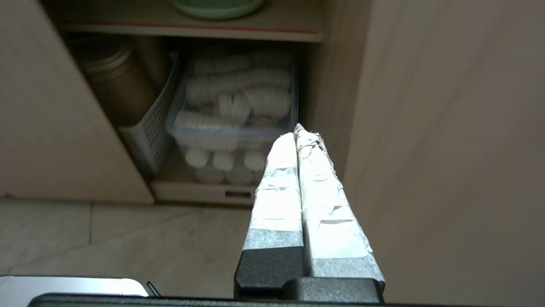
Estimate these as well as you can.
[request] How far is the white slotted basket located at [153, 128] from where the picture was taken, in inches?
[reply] 28.4 inches.
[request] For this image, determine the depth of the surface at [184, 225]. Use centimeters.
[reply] 79.3 centimeters.
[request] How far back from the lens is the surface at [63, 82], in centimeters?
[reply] 46.2 centimeters.
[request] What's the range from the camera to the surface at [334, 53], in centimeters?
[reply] 38.1 centimeters.
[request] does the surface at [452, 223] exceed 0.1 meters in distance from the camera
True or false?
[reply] True.
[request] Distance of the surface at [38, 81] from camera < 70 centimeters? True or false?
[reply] True.
